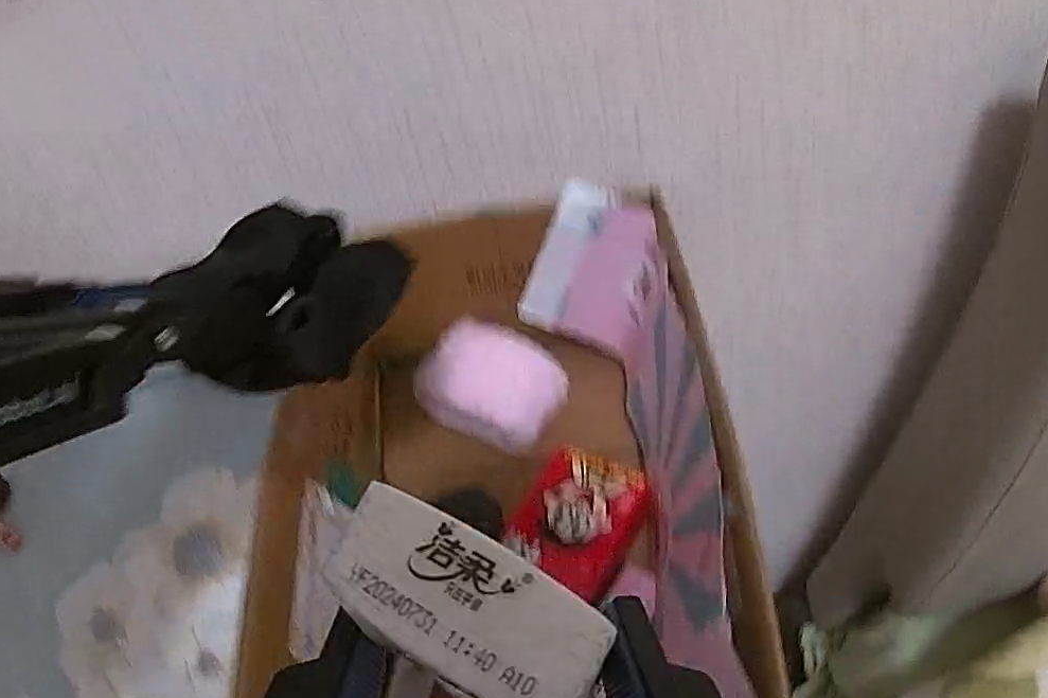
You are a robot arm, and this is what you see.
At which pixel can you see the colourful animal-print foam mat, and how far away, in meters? no colourful animal-print foam mat in this image
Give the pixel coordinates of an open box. 733,468
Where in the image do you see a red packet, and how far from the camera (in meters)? 585,521, 0.283 meters
